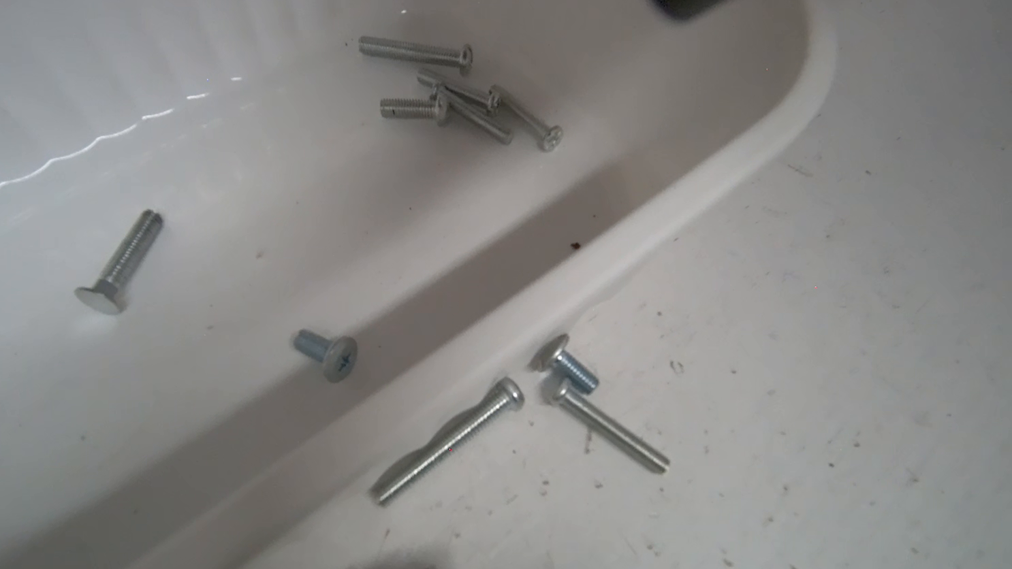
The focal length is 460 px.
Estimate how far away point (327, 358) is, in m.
0.119
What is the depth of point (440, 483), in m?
0.114
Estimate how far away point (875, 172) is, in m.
0.162
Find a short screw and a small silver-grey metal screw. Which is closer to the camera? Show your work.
Short screw: pixel (550, 134), depth: about 15.5 cm
Small silver-grey metal screw: pixel (101, 295), depth: about 12.7 cm
Depths: 12.7 < 15.5
Closer to the camera: small silver-grey metal screw
